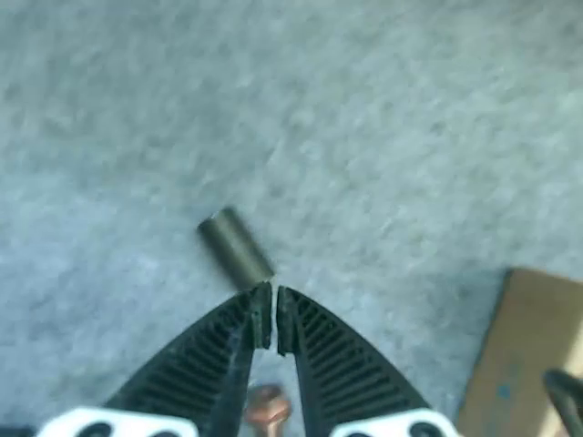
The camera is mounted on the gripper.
Q1. The spot at (276,100) or the spot at (365,410): which one is nearer the camera? Tell me briefly.
A1. I'd say the spot at (365,410).

Q2. How far apart are the spot at (124,237) and the spot at (276,100) in real space, point to point? Tell me briefly.
A2. 8.9 centimetres or so.

Q3. Less than 7 centimetres between the lens and the spot at (134,226)? (yes/no)
A3. no

Q4. Please verify whether the lens is less than 10 centimetres from the spot at (145,156). (yes/no)
A4. no

